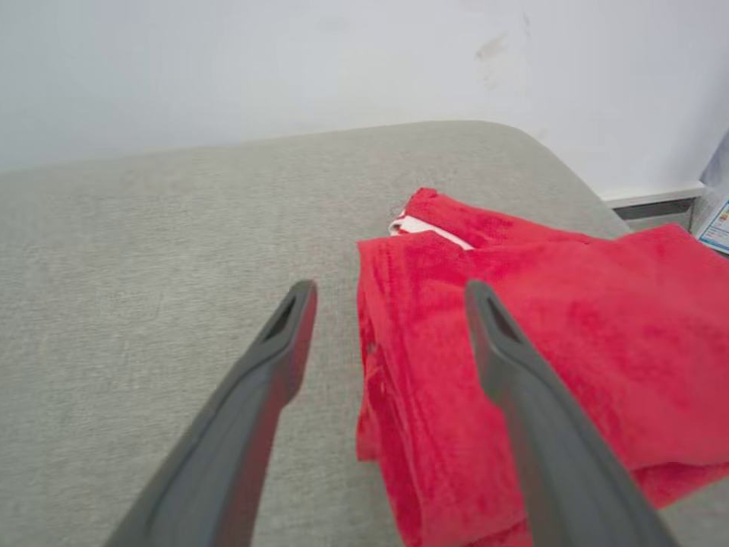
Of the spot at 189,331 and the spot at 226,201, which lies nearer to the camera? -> Pretty sure it's the spot at 189,331.
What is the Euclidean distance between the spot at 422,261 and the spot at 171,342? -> Roughly 139 millimeters in a straight line.
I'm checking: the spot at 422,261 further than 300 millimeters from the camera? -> No.
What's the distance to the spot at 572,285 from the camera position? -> 188 millimeters.
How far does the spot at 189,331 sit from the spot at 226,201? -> Close to 124 millimeters.
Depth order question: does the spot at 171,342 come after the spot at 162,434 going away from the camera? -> Yes.
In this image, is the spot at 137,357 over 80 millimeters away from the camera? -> Yes.
